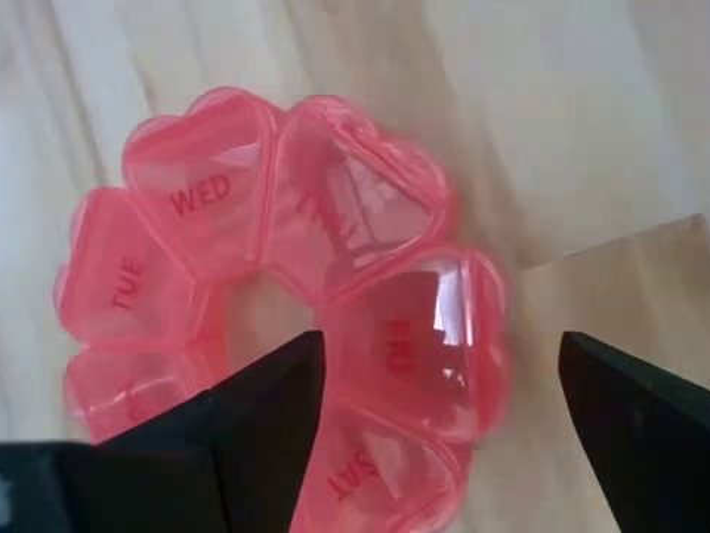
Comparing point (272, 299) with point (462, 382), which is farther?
point (272, 299)

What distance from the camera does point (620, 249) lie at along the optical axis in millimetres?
102

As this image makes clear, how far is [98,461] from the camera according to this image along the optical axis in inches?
1.62

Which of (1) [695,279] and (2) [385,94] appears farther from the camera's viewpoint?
(2) [385,94]

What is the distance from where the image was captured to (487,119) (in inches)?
4.40

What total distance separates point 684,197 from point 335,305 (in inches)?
3.23

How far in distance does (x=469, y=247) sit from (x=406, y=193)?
2.1 centimetres

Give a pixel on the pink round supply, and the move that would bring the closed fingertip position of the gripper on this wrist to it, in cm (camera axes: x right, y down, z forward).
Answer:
(284, 277), offset (-3.8, -1.7, 1.4)

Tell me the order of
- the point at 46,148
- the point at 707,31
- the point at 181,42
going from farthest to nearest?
1. the point at 46,148
2. the point at 181,42
3. the point at 707,31

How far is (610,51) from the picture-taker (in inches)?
3.96

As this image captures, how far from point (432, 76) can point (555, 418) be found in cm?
8.8

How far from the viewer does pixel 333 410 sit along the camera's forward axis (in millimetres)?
118

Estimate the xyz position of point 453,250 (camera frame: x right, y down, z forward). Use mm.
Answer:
(23, -4, 108)

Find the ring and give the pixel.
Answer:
(413, 333)

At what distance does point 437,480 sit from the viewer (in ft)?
0.362

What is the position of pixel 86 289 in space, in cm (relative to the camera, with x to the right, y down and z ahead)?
(-7.3, 0.6, 13.8)

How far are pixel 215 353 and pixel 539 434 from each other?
0.089 meters

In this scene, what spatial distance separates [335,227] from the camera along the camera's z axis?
116 mm

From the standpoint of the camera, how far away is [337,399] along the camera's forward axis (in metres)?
0.117
